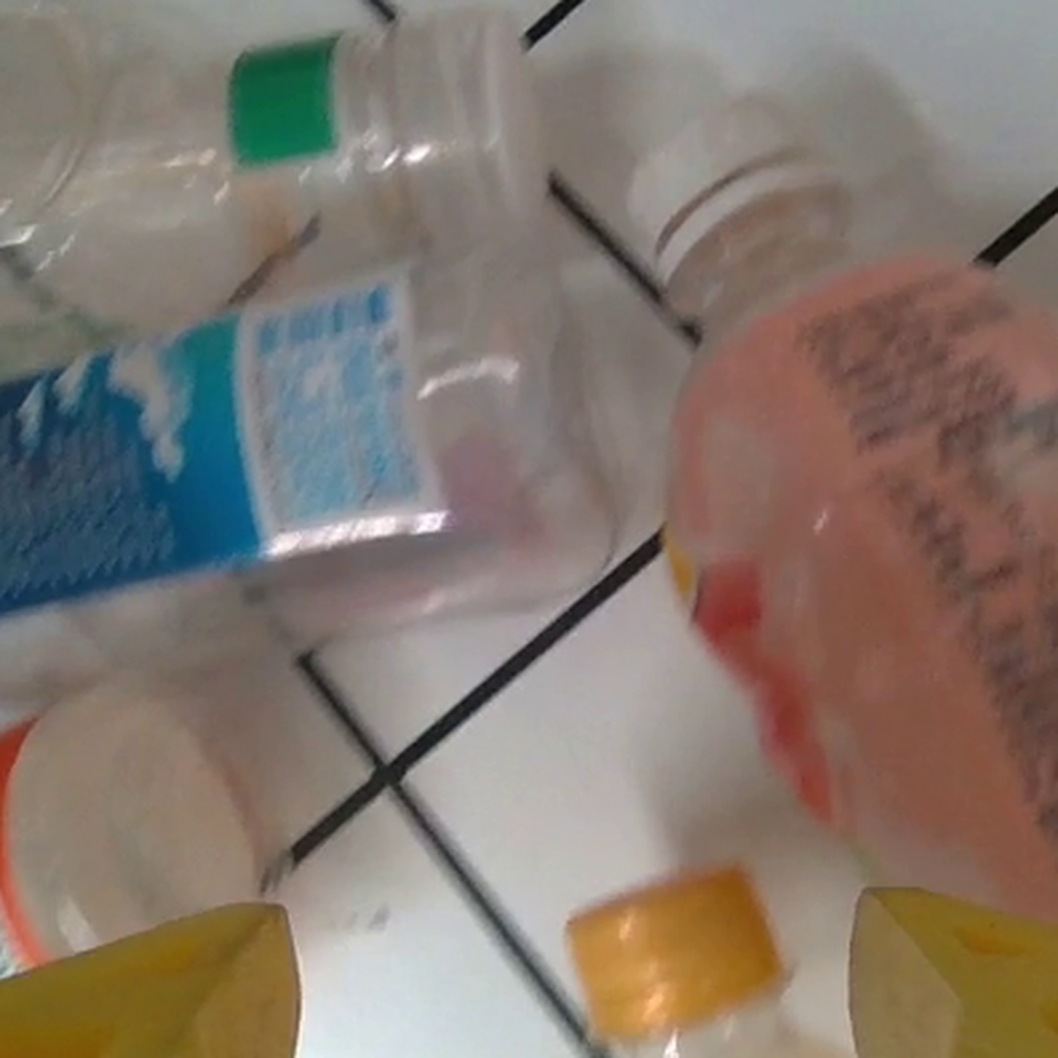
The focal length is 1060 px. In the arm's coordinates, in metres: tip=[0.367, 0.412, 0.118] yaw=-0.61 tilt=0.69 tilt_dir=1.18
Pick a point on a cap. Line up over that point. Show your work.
Cap: at (671, 952)
Where the gripper would land: (642, 887)
Gap right in the picture ~ 0.004 m
Gap up in the picture ~ -0.009 m
Picture right, in the arm's axes = (cos(yaw), sin(yaw)) = (cos(-0.61), sin(-0.61)) = (0.820, -0.573)
Picture up, in the arm's axes = (-sin(yaw), cos(yaw)) = (0.573, 0.820)
Move = gap right * picture right + gap up * picture up = 0.004 * (0.820, -0.573) + (-0.009) * (0.573, 0.820) = (-0.002, -0.010) m
Goal = tip + move = (0.367, 0.412) + (-0.002, -0.010) = (0.365, 0.402) m
Length of the move = sqrt((-0.002)**2 + (-0.010)**2) = 0.010 m
Lined up before moving (within 0.02 m)? 0.010 < 0.02, so yes
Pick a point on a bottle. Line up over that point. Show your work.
Bottle: at (928, 551)
Where the gripper would land: (642, 887)
Gap right in the picture ~ 0.039 m
Gap up in the picture ~ 0.041 m
Picture right, in the arm's axes = (cos(yaw), sin(yaw)) = (cos(-0.61), sin(-0.61)) = (0.820, -0.573)
Picture up, in the arm's axes = (-sin(yaw), cos(yaw)) = (0.573, 0.820)
Move = gap right * picture right + gap up * picture up = 0.039 * (0.820, -0.573) + 0.041 * (0.573, 0.820) = (0.055, 0.011) m
Goal = tip + move = (0.367, 0.412) + (0.055, 0.011) = (0.422, 0.423) m
Length of the move = sqrt(0.055**2 + 0.011**2) = 0.056 m
Lined up before moving (within 0.02 m)? 0.056 >= 0.02, so no
